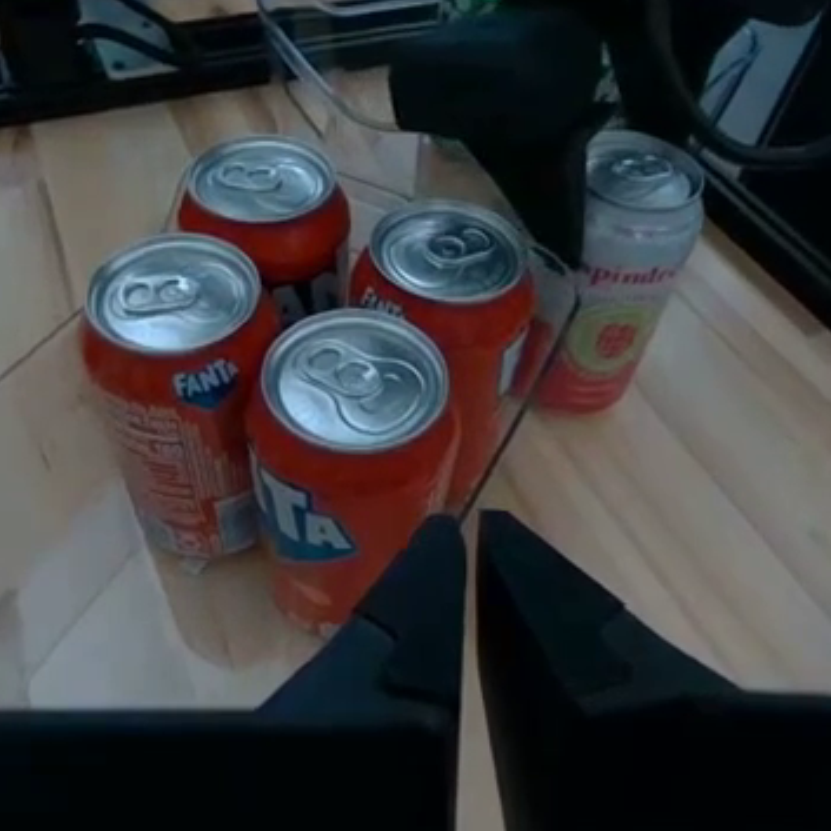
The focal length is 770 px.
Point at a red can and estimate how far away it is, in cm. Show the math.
Position in the image: (262, 198)
Edges: (208, 152), (337, 269)
Apparent size = √((337 − 208)² + (269 − 152)²) = 174 px
Actual size ≈ 6.6 cm
Depth = focal length × actual size ÷ apparent size = 770 × 6.6 ÷ 174 = 29.2 cm
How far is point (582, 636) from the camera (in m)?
0.068
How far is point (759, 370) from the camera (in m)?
0.409
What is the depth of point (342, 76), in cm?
59.2
